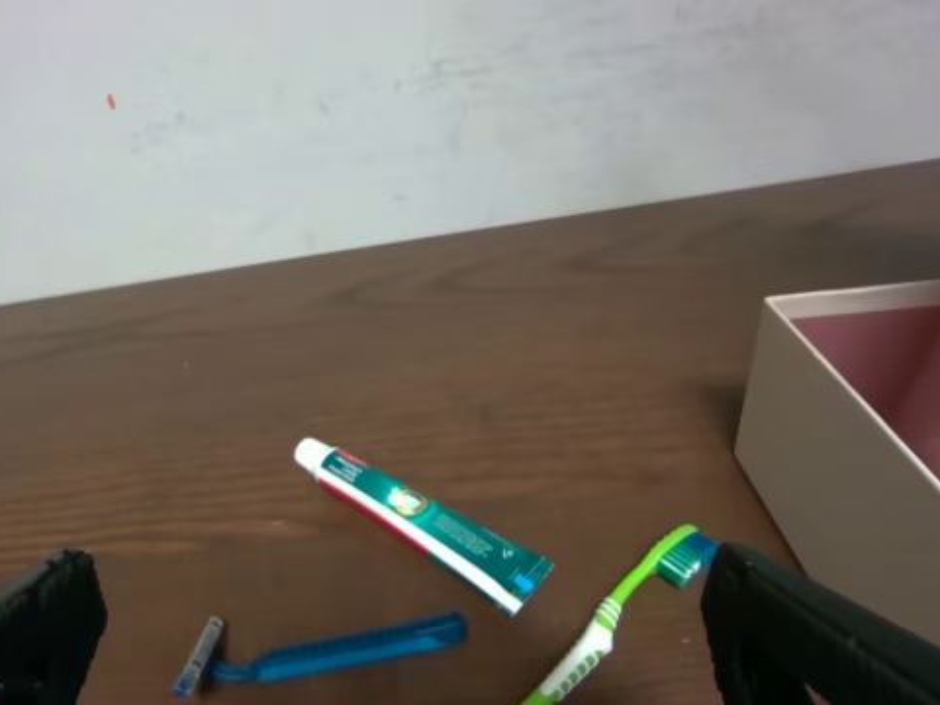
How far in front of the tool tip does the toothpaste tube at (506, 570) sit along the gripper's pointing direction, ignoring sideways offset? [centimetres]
13 cm
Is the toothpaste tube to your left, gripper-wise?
Nope
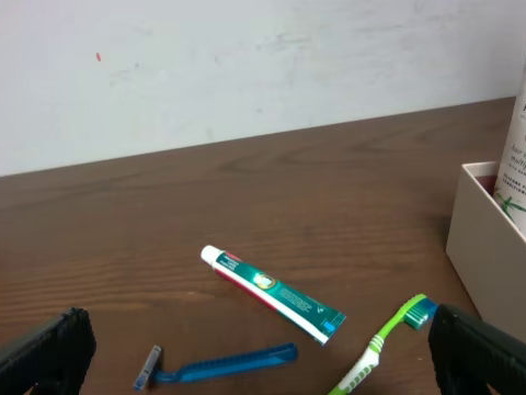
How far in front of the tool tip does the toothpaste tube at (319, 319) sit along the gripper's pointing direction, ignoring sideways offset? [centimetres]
13 cm
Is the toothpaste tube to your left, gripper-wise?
Nope
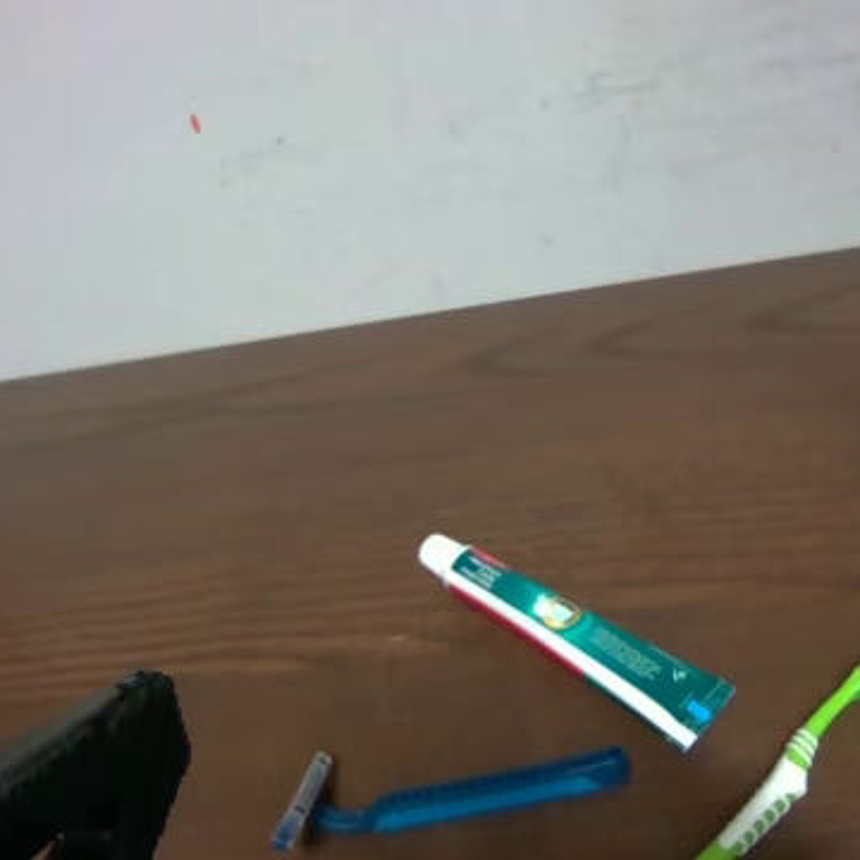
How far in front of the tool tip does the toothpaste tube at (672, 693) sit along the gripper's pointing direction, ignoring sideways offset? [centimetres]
14 cm
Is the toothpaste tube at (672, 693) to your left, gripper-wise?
Nope
